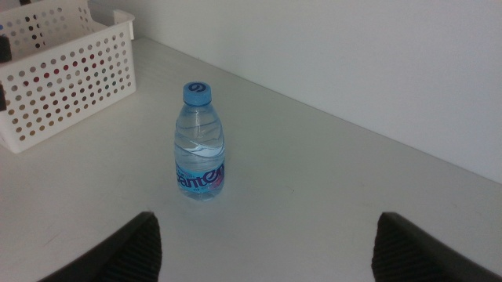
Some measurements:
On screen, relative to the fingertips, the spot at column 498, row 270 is lower.
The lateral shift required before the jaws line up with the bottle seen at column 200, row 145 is 2.6 inches left.
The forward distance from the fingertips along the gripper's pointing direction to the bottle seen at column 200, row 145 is 11.2 inches.
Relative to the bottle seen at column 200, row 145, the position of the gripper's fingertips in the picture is lower.
